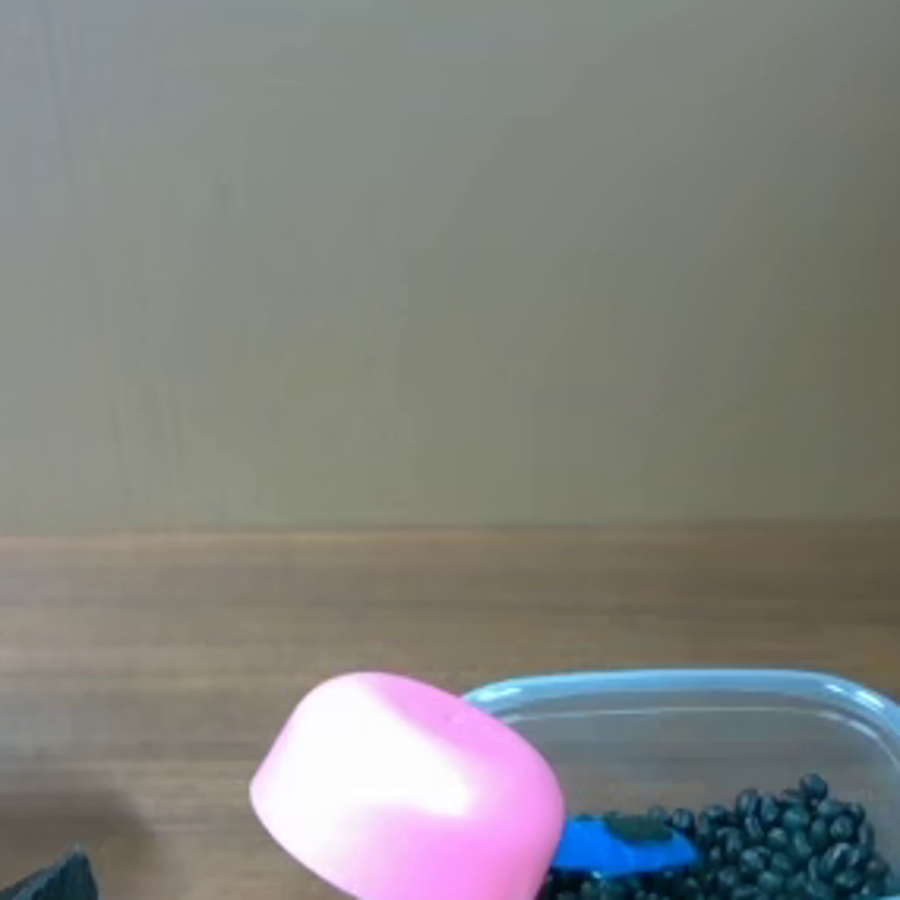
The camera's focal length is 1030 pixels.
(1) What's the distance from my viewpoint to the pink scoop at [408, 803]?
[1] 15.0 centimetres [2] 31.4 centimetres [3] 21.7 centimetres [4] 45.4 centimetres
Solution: [3]
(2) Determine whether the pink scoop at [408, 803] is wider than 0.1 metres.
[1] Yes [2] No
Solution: [2]
